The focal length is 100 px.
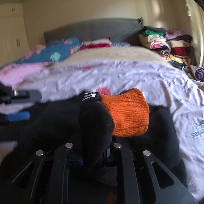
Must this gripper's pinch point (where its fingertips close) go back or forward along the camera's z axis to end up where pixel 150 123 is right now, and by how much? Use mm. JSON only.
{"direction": "forward", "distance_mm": 74}

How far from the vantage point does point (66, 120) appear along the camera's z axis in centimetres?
22.7

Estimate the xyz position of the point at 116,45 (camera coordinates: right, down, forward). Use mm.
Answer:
(270, -961, 1453)

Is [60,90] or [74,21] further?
[74,21]

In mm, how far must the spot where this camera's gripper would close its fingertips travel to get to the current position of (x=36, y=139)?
156

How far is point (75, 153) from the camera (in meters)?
0.068

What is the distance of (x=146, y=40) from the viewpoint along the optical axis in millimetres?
1169

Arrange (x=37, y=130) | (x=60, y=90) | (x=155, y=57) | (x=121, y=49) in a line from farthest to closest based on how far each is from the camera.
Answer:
(x=121, y=49)
(x=155, y=57)
(x=60, y=90)
(x=37, y=130)

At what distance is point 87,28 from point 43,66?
1.332 metres

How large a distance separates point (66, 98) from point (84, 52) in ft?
3.268

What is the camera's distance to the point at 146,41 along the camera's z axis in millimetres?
1195

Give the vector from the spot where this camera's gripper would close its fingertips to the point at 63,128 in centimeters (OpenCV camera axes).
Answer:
(-7.9, 2.7, 7.9)

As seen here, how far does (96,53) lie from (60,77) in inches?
27.99

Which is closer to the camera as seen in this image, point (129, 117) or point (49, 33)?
point (129, 117)

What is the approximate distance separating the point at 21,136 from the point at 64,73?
424mm

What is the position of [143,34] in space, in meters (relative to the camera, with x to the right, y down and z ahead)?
(0.735, -1.119, 1.209)

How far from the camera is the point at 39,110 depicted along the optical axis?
0.853 feet

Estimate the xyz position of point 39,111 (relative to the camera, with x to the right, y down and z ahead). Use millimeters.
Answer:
(-196, 31, 258)

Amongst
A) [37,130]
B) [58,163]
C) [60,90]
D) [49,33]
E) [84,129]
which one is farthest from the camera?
[49,33]

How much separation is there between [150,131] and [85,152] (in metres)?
0.168

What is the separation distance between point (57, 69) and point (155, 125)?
59.4cm

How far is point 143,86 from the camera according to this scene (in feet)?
1.159

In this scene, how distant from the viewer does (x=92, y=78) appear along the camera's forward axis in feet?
1.397

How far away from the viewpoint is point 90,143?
73 millimetres

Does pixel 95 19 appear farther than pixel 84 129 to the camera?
Yes

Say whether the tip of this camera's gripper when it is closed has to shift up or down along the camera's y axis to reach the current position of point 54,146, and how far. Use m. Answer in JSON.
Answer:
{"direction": "down", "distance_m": 0.056}

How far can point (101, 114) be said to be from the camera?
72 millimetres
